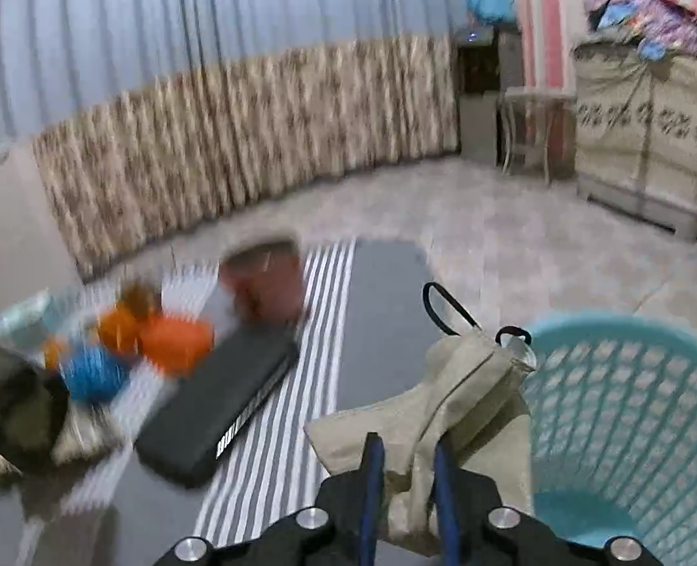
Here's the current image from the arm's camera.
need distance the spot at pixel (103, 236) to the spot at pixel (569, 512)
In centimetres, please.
255.5 cm
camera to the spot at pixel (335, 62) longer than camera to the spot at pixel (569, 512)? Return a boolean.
True
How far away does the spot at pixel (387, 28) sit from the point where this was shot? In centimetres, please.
236.3 cm
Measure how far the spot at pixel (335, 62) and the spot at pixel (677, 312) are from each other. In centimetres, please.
237.3 cm
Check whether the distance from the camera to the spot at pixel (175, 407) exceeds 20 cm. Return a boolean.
True
